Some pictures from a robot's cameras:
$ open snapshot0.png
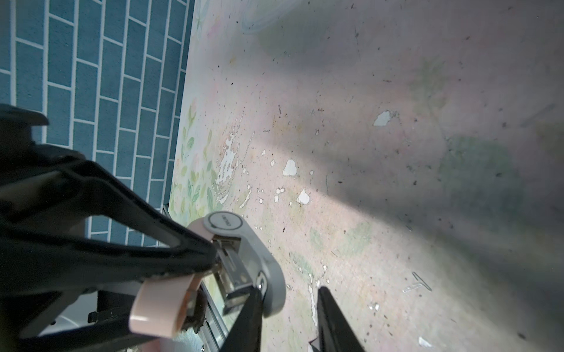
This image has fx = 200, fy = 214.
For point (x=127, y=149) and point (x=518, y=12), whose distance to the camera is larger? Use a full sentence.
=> Between point (x=127, y=149) and point (x=518, y=12), the greater distance from the camera belongs to point (x=127, y=149).
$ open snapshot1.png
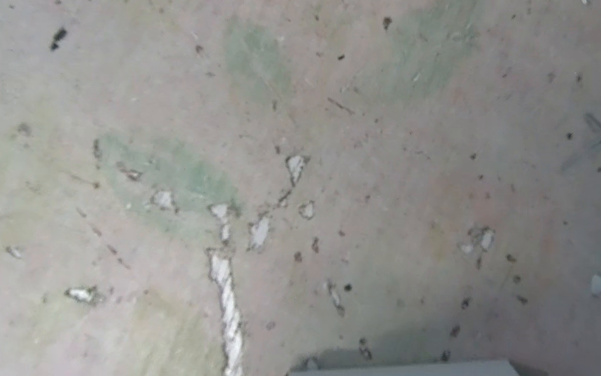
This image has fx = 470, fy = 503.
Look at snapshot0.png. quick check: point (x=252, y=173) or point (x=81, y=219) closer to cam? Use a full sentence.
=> Measured from the camera, the closer of point (x=252, y=173) and point (x=81, y=219) is point (x=81, y=219).
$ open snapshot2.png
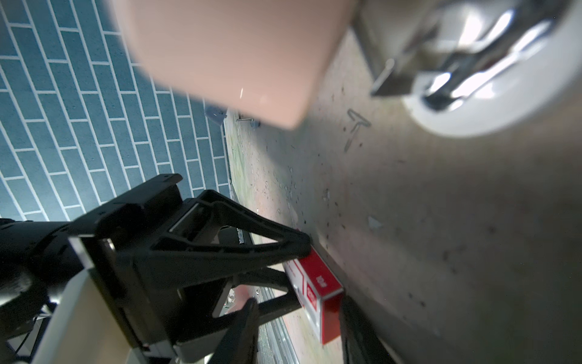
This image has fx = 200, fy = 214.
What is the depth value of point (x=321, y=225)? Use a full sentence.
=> Point (x=321, y=225) appears at a camera distance of 4.3 inches.
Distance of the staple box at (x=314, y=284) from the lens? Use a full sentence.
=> From the viewpoint of this photo, the staple box at (x=314, y=284) is 3.8 inches away.
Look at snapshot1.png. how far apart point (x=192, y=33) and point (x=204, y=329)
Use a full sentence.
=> Going straight from point (x=192, y=33) to point (x=204, y=329) covers 2.5 inches.
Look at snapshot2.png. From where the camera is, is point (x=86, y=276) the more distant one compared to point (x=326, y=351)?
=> nope
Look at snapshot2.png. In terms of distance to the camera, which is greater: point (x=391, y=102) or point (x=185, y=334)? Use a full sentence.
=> Checking point (x=391, y=102) against point (x=185, y=334), the farther from the camera turns out to be point (x=185, y=334).
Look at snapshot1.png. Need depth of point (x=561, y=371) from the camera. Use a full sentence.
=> Point (x=561, y=371) lies at roughly 4.2 inches from the camera.
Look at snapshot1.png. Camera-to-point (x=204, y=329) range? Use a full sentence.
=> The distance between the camera and point (x=204, y=329) comes out to 4.5 inches.
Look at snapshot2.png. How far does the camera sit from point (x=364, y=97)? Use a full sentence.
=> The range from the camera to point (x=364, y=97) is 2.6 inches.
